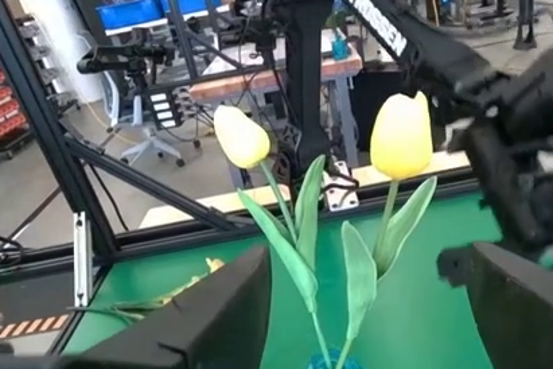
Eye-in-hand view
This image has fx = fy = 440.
> To tow the bloom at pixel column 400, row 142 toward the nearer side edge of the picture, do you pull it right?
yes
> Which way should the bloom slide to reach the farther side edge of the photo, right or left?
left
